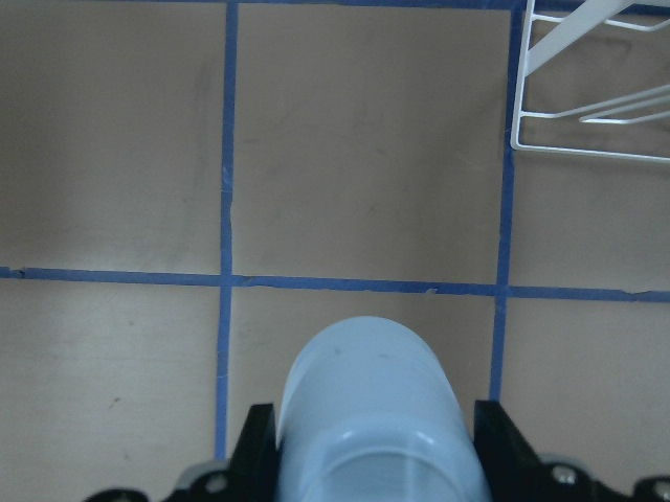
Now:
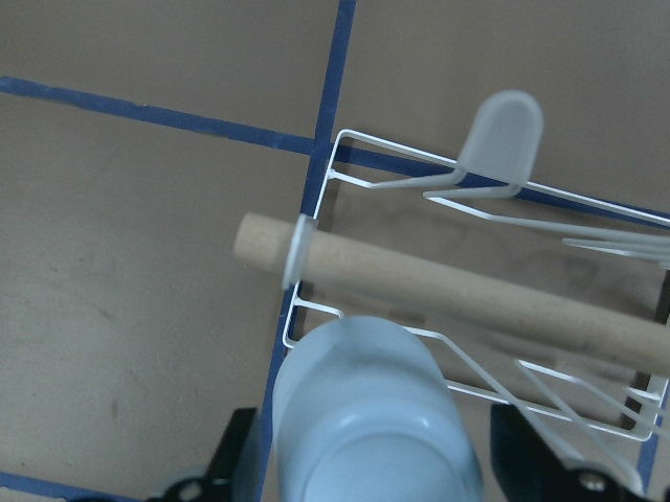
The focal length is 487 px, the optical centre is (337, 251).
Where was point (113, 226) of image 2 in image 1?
[376, 87]
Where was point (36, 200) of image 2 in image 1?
[318, 78]
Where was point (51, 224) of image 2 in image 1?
[332, 93]
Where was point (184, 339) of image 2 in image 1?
[438, 160]
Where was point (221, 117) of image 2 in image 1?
out of view
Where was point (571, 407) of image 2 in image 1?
out of view
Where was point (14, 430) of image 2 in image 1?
[326, 247]
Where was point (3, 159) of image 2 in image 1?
[291, 53]
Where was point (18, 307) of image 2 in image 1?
[317, 158]
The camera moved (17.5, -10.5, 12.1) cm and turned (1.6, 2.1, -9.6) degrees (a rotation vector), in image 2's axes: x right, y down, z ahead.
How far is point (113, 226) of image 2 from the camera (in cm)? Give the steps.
In image 1: (376, 87)
Lens distortion: small
Corrected for the turn = (376, 87) rotated by (-1.6, -2.1, 9.6) degrees = (383, 110)
Parallax in x = 383 - 113 = 270 px
Pixels from centre = 383 - 337 = 46 px
Depth = (focal length * move right - pixels from centre * move ahead) / parallax = (487 * 17.5 - 46 * 12.1) / 270 = (8522.5 - 556.6) / 270 = 7965.9 / 270 = 29.5 cm
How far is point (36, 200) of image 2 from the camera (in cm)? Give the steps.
In image 1: (318, 78)
Lens distortion: small
Corrected for the turn = (318, 78) rotated by (-1.6, -2.1, 9.6) degrees = (328, 91)
Parallax in x = 328 - 36 = 292 px
Pixels from centre = 328 - 337 = -9 px
Depth = (focal length * move right - pixels from centre * move ahead) / parallax = (487 * 17.5 - (-9) * 12.1) / 292 = (8522.5 - (-108.9)) / 292 = 8631.4 / 292 = 29.6 cm
